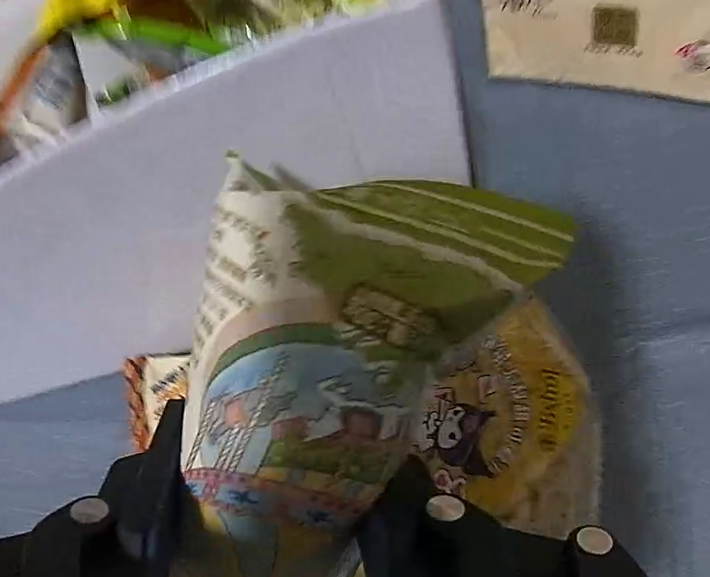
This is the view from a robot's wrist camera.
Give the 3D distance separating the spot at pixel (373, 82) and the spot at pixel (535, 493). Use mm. 125 millimeters.
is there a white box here Yes.
